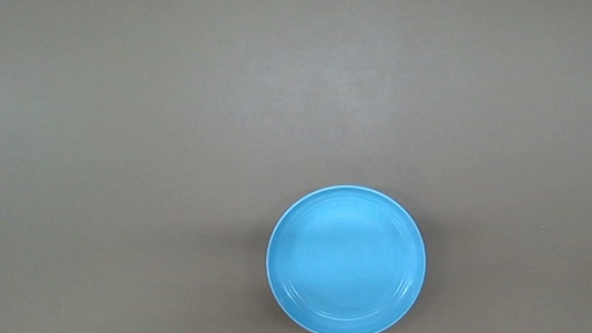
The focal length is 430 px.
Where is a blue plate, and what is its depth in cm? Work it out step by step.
Location: (345, 249)
Edges: (267, 262), (425, 262)
Apparent size = 425 - 267 = 158 px
True size ~ 19.6 cm
Distance = focal length * true size / apparent size = 430 * 19.6 / 158 = 53.3 cm
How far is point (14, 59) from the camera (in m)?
0.51
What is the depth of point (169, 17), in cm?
50.6
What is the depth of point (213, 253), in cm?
55.3
